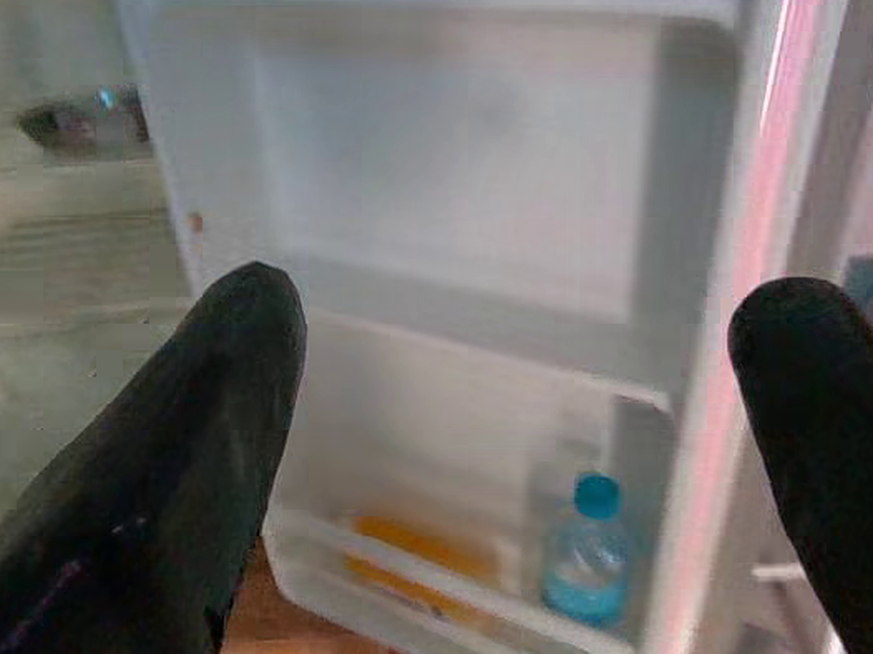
Teleop here, how wide is the blue cap so I can set the jaws? No need to be exact.
about 1 in

the depth at the blue cap? No need to be exact.
about 17 in

